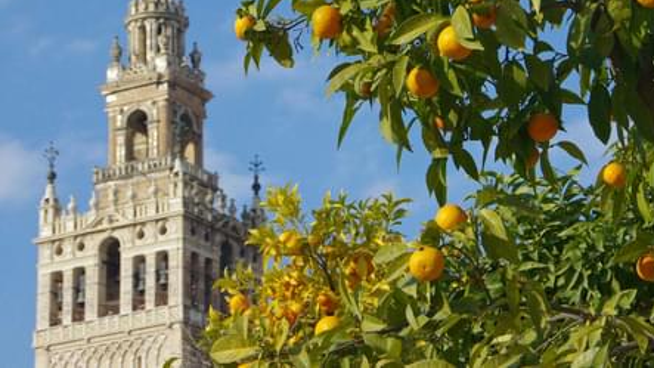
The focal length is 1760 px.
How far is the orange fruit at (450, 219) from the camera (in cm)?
748.0
